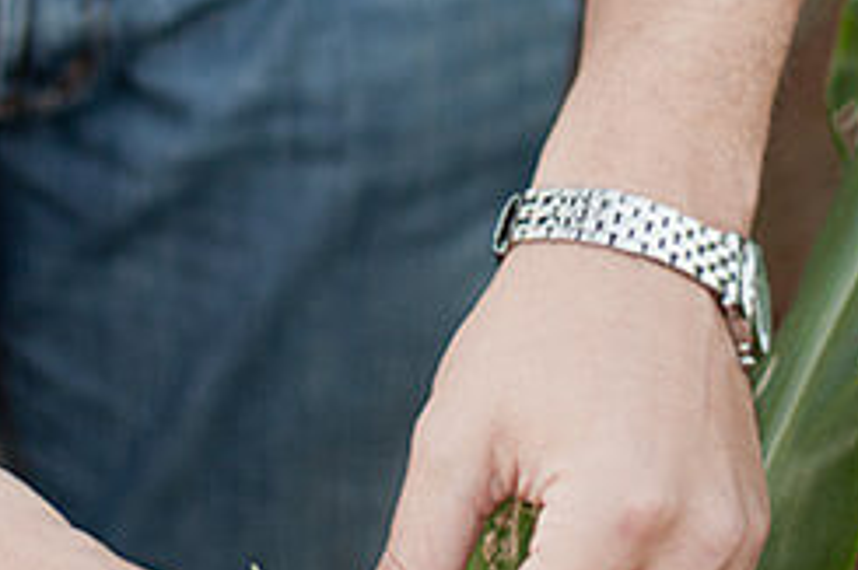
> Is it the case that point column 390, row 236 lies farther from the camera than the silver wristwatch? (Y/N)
Y
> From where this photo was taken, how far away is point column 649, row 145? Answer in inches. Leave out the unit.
33.0
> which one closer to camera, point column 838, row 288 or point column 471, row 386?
point column 471, row 386
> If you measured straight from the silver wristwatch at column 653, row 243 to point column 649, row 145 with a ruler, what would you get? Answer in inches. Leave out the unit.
1.3
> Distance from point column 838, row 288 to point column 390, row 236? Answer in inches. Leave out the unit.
8.6
